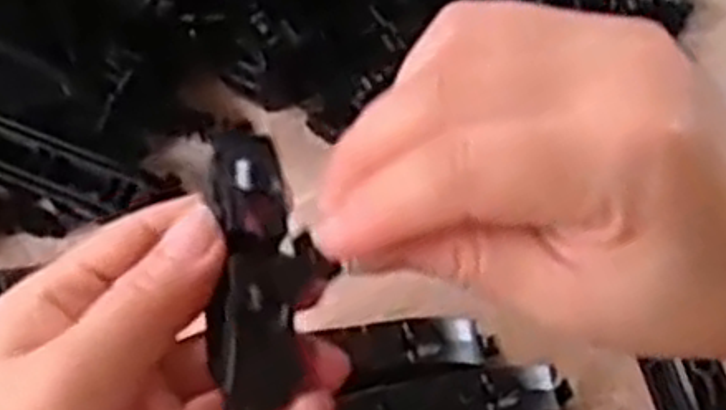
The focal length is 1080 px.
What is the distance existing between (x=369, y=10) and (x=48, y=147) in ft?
0.379

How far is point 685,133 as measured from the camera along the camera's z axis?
22.0 cm

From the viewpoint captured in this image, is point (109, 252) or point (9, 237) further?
point (9, 237)

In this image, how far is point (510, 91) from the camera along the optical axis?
227 millimetres

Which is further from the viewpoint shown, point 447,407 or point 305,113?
point 305,113

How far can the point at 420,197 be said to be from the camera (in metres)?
0.229

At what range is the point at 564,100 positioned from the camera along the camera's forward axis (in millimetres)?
223

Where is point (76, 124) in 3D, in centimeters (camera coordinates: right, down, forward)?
(-9.5, -2.6, 36.2)

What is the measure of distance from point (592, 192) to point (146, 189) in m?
0.175

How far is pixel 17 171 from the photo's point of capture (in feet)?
1.161

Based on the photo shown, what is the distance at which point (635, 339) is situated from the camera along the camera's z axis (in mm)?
243

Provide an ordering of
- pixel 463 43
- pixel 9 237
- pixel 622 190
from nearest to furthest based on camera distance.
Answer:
pixel 622 190 < pixel 463 43 < pixel 9 237

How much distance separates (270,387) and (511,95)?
0.298 ft

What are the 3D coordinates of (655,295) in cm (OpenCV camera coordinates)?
(6.4, 2.0, 23.4)

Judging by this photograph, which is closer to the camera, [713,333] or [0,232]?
[713,333]

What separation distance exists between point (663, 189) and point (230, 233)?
0.347 ft

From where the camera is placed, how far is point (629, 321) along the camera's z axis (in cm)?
23.9

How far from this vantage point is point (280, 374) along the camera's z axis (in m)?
0.259

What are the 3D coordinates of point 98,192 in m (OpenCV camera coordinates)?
(-0.085, -0.004, 0.351)

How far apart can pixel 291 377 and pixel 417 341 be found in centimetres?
6.9

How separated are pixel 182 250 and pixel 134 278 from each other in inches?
0.52

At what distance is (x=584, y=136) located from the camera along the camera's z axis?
0.217 metres

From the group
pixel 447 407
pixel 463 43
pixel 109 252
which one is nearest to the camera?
pixel 463 43
